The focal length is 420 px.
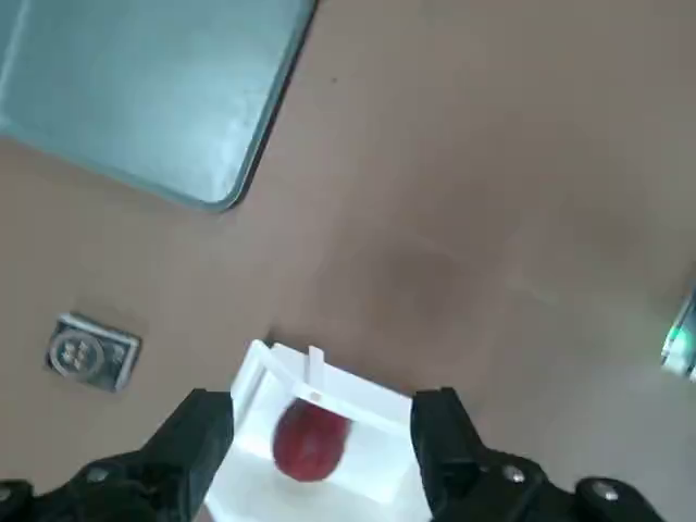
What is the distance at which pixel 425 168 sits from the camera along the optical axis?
17.17 inches

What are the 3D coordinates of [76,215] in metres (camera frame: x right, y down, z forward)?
(-0.271, -0.049, 0.411)

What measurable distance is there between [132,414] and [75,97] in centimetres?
32.4

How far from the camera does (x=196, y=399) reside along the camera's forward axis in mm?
128

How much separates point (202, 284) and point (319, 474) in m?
0.22

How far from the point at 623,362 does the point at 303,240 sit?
0.40 metres

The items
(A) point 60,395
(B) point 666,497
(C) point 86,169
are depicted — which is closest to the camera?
(C) point 86,169

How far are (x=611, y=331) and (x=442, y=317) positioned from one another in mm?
204

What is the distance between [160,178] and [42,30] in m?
0.16

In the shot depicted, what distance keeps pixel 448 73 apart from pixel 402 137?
0.08 meters

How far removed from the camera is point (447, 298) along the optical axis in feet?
1.50

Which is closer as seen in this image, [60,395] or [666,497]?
[60,395]

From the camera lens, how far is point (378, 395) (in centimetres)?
43.2

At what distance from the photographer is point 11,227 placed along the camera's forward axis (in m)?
0.41

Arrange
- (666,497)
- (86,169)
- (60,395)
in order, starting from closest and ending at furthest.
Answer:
1. (86,169)
2. (60,395)
3. (666,497)

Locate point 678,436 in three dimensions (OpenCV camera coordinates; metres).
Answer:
(0.401, 0.210, 0.512)

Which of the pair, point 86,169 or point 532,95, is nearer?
point 86,169

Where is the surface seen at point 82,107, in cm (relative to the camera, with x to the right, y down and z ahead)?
(-25.6, -15.1, 39.6)

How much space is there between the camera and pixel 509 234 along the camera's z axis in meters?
0.46

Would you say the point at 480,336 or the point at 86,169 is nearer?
the point at 86,169

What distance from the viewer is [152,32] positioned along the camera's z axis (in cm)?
39.2

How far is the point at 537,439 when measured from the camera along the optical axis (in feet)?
1.62

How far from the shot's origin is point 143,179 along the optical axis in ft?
1.35
